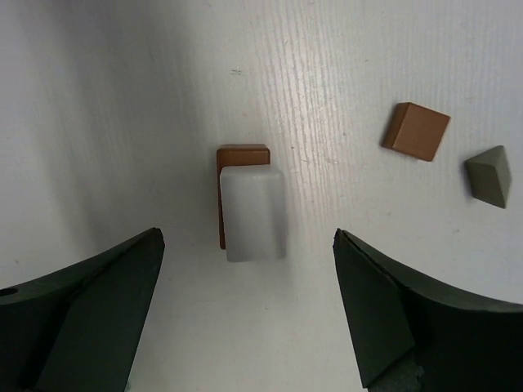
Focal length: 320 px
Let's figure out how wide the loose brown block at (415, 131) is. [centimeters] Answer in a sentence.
The true width of the loose brown block at (415, 131) is 3.3 centimeters.

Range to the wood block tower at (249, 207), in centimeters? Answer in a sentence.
The wood block tower at (249, 207) sits 15.4 centimeters from the camera.

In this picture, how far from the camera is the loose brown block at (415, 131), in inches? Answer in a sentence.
The distance between the lens and the loose brown block at (415, 131) is 7.7 inches.

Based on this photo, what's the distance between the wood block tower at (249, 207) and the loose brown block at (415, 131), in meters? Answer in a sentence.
In the real scene, the wood block tower at (249, 207) and the loose brown block at (415, 131) are separated by 0.117 meters, point to point.

